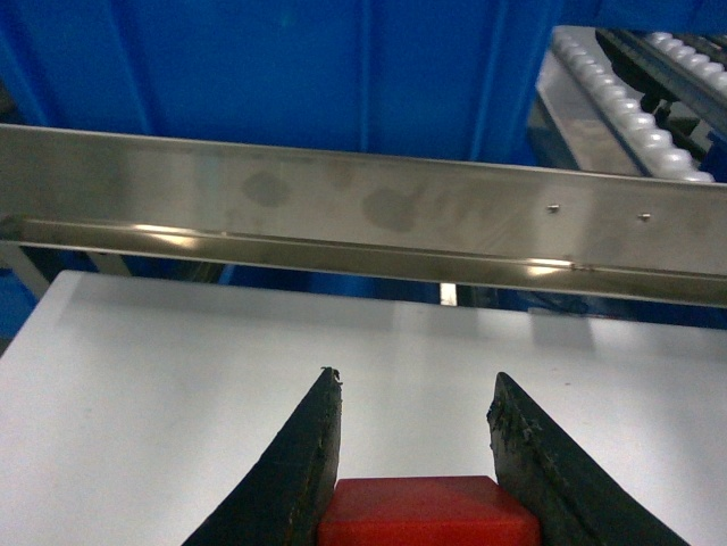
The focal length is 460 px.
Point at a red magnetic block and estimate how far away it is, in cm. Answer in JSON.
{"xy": [426, 513], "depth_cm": 7.2}
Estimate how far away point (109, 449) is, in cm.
34.1
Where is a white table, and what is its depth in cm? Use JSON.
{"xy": [172, 388], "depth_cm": 37.3}
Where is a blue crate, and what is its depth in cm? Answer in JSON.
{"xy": [342, 68], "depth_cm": 25.6}
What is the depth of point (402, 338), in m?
0.405
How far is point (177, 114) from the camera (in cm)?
28.4
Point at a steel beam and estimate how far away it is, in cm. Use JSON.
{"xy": [364, 209], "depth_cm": 29.3}
